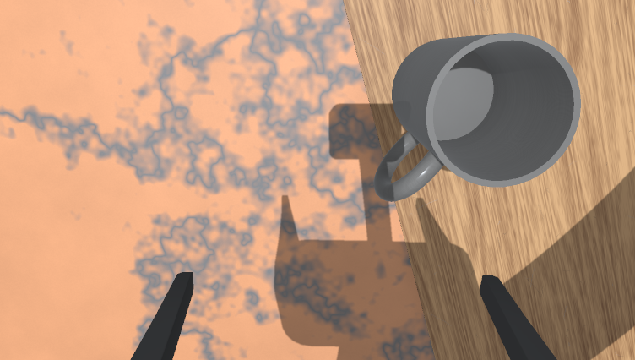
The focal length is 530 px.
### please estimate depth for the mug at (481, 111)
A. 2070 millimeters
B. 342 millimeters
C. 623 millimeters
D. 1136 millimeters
B.

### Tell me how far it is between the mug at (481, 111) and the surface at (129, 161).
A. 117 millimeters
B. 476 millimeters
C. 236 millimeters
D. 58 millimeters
C.

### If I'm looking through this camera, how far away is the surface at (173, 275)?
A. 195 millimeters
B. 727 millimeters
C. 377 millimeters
C.

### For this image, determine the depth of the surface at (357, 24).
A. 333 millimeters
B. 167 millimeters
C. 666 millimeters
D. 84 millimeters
A.

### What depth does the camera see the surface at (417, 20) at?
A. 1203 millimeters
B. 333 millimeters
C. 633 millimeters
B.

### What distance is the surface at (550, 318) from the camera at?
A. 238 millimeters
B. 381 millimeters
B.

